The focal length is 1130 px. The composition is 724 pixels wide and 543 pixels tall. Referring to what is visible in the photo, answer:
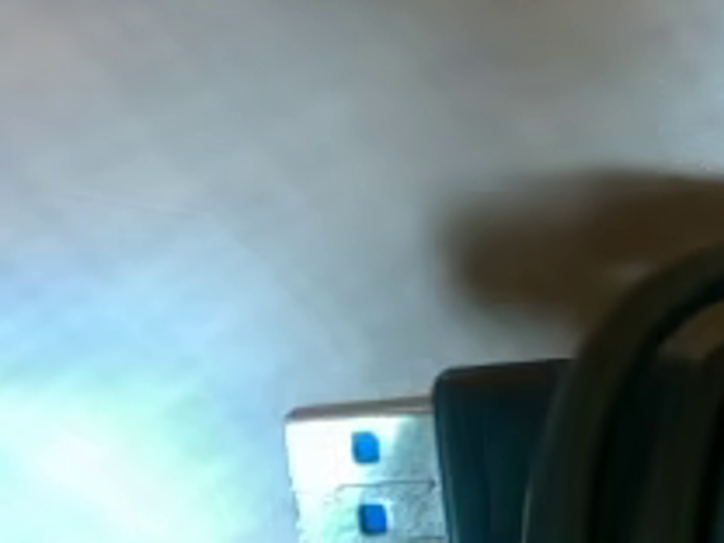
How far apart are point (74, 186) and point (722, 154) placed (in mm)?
63

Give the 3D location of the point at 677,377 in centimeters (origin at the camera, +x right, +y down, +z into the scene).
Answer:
(2.7, 0.9, 9.4)

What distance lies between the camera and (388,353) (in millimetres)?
120

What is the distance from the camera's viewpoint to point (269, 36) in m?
0.113

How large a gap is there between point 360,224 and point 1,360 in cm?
4.0

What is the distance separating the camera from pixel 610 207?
0.111m

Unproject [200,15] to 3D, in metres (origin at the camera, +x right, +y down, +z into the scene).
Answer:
(-0.014, -0.023, 0.114)

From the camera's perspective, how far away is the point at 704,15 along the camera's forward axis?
105 mm

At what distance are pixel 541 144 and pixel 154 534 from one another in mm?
60

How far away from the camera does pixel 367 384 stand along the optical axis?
121mm

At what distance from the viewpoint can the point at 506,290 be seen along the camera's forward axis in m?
0.115

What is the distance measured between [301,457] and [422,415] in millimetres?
14

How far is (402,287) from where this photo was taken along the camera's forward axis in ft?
0.385

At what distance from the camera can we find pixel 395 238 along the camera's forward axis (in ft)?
0.381

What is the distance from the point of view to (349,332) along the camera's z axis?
12.0 cm

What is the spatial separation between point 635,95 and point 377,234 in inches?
1.14

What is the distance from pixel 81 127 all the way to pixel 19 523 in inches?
1.74

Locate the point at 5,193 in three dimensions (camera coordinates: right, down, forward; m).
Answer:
(-0.033, -0.007, 0.122)
